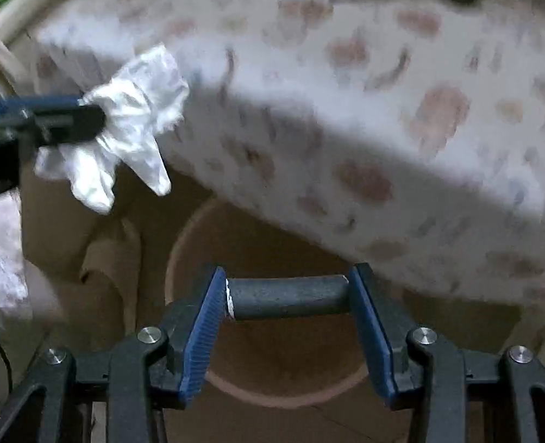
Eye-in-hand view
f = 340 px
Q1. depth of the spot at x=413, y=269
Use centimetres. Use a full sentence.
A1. The spot at x=413, y=269 is at a depth of 21.8 cm.

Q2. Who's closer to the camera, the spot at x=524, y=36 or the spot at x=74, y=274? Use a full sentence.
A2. Of the spot at x=524, y=36 and the spot at x=74, y=274, the shallower in depth is the spot at x=524, y=36.

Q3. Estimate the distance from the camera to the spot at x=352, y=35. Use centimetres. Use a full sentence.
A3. Along the camera's viewing axis, the spot at x=352, y=35 is 16.3 cm out.

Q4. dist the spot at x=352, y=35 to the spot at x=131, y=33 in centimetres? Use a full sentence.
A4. The segment joining the spot at x=352, y=35 and the spot at x=131, y=33 has a length of 15.0 cm.

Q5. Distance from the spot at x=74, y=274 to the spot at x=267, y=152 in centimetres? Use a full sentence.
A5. Between the spot at x=267, y=152 and the spot at x=74, y=274, the distance is 55.1 cm.

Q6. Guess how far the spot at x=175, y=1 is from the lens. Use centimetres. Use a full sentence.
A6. The spot at x=175, y=1 has a depth from the camera of 20.1 cm.

